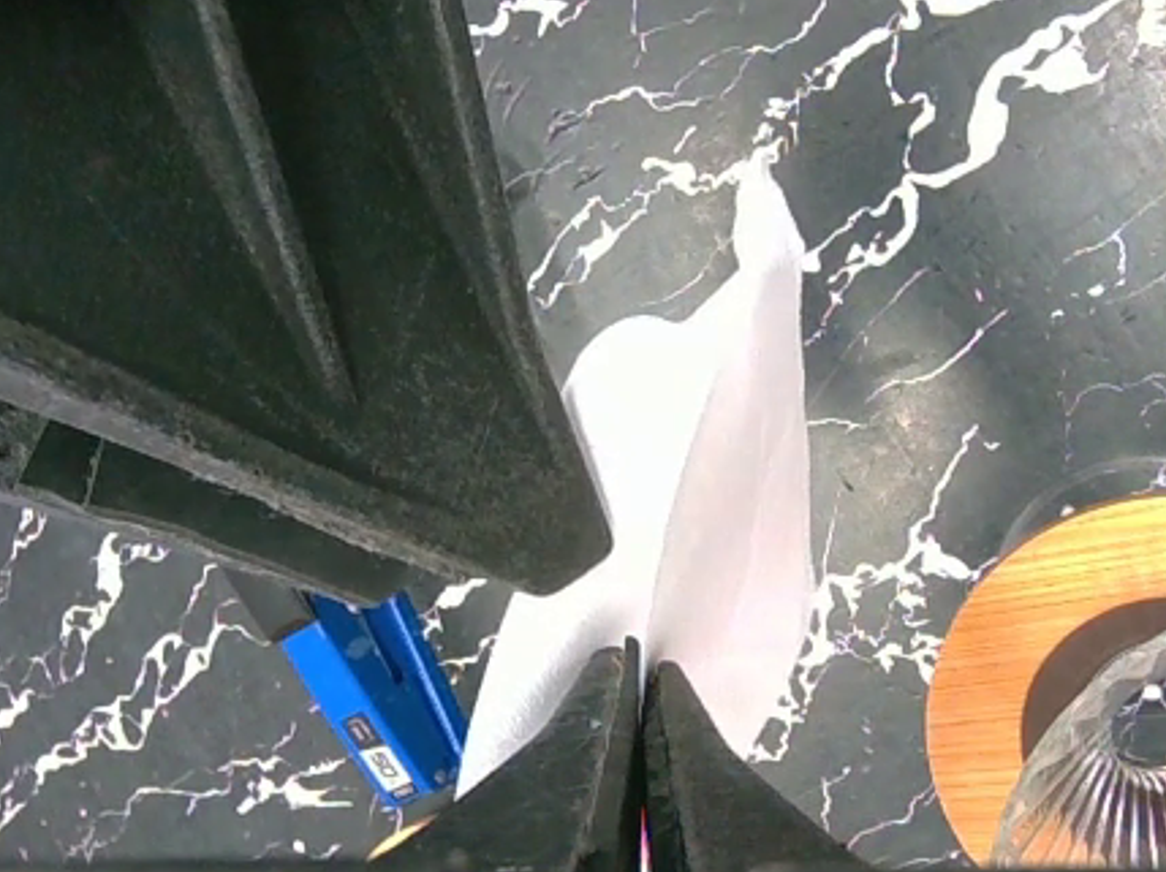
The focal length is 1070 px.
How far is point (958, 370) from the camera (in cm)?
35.6
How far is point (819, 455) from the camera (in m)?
0.376
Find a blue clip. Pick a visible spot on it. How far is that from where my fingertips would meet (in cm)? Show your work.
Where the fingertips would meet: at (641, 686), depth ≈ 14.9 cm
Blue clip: at (368, 666), depth ≈ 41.8 cm
Forward = object depth - fingertip depth = 41.8 - 14.9 = 26.9 cm
Right of the fingertips ≈ -11.0 cm
Down from the fingertips ≈ 2.7 cm
Total distance = √(forward² + right² + down²) = √(26.9² + (-11.0)² + 2.7²) = 29.2 cm
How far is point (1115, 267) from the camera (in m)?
0.334
